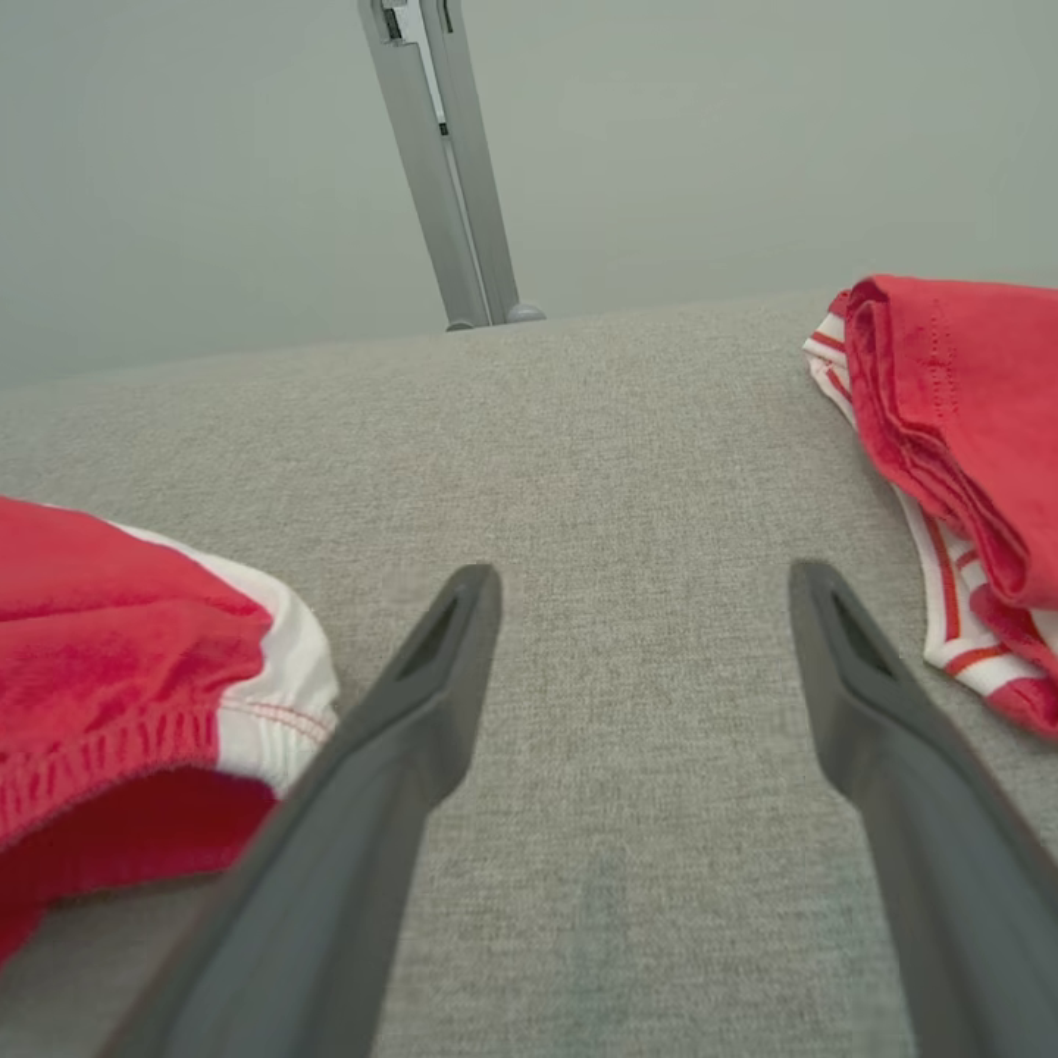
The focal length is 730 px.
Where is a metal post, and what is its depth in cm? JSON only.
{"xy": [443, 162], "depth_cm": 61.9}
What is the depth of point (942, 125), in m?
0.61
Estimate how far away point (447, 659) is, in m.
0.09
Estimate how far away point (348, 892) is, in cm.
6.2
